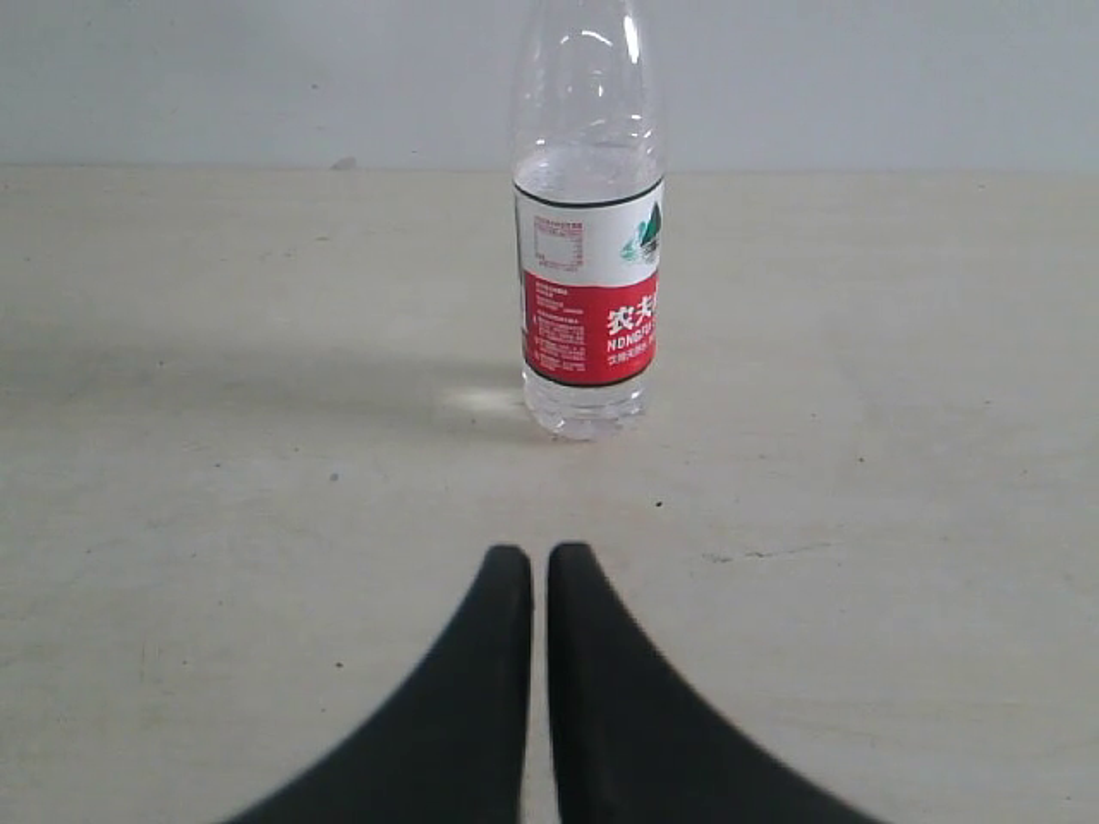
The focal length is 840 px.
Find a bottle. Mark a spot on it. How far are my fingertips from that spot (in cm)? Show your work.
Where the fingertips would meet: pixel (542, 599), depth ≈ 12.0 cm
Bottle: pixel (586, 103), depth ≈ 33.1 cm
Forward = object depth - fingertip depth = 33.1 - 12.0 = 21.1 cm
Right of the fingertips ≈ 1.6 cm
Down from the fingertips ≈ -13.8 cm
Straight-line distance = √(forward² + right² + down²) = √(21.1² + 1.6² + (-13.8)²) = 25.3 cm
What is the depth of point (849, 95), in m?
0.628
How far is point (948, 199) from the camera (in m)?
0.628
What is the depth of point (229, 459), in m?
0.409
